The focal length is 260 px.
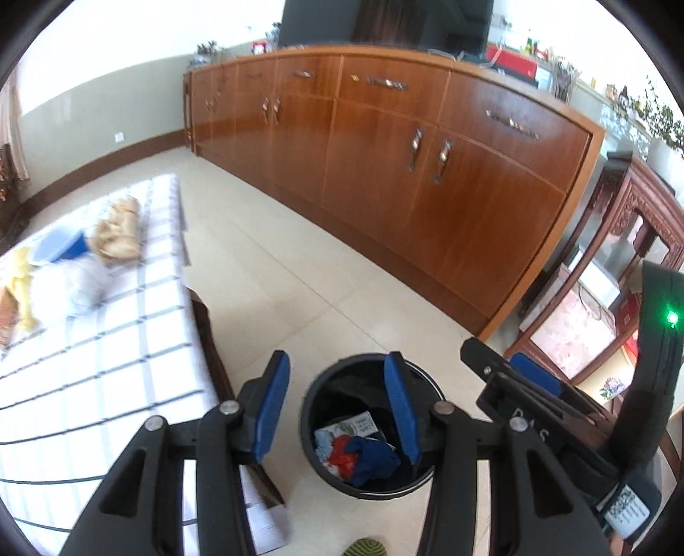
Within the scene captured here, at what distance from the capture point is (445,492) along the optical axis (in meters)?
0.04

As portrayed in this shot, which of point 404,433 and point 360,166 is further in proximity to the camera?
point 360,166

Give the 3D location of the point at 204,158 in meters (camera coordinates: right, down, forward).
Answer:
(-1.006, -1.040, 1.682)

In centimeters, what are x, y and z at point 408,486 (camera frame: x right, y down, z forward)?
(10.3, 26.5, 27.3)

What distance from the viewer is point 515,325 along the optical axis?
2.792ft

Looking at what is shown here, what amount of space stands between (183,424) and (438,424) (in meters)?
0.08

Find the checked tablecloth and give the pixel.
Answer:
(107, 364)

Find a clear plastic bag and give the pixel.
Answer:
(77, 286)

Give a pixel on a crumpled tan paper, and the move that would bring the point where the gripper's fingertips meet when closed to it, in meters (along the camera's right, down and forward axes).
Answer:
(117, 233), offset (-0.226, -0.096, 0.070)

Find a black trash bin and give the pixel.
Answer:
(318, 406)

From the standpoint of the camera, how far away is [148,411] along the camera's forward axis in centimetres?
12.6

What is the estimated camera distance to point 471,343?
163 millimetres

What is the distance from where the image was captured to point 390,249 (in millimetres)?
890

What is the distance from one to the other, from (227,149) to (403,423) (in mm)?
1708

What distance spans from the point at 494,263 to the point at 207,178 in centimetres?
161.6

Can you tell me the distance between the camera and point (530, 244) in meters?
0.52

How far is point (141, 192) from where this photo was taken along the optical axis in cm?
32.6

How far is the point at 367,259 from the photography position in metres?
1.00

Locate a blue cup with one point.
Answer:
(59, 248)

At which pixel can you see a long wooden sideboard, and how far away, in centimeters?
(427,170), 64.5 centimeters

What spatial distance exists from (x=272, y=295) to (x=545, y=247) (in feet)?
2.65

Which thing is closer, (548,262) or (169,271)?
(169,271)

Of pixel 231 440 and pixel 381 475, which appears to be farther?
pixel 381 475
